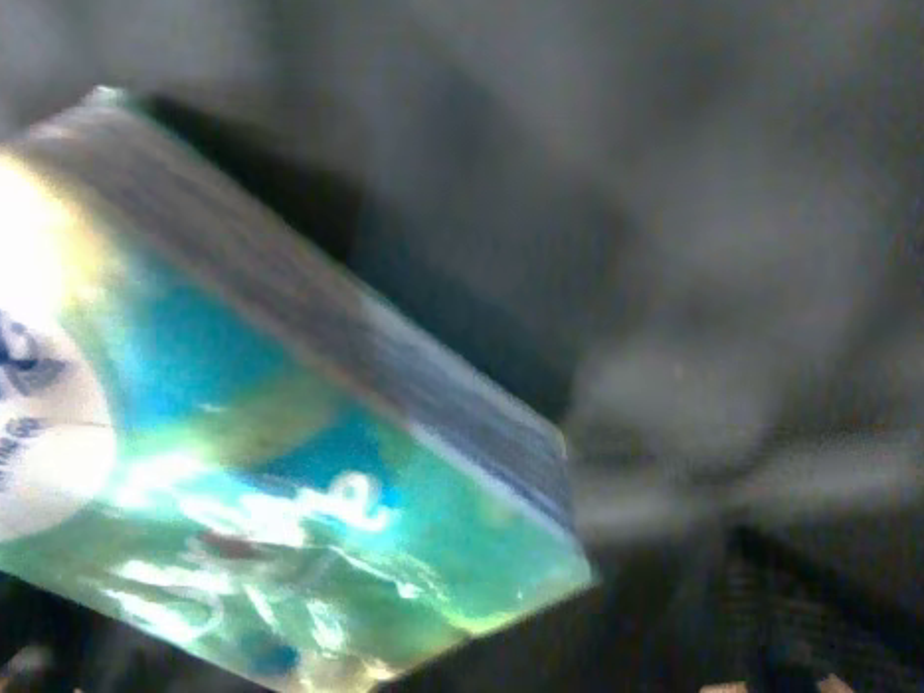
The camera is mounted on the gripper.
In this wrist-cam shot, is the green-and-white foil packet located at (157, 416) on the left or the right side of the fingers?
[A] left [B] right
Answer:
[A] left
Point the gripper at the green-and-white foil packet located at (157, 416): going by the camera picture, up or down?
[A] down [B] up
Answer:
[B] up
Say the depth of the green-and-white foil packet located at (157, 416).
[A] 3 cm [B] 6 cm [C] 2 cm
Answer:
[B] 6 cm
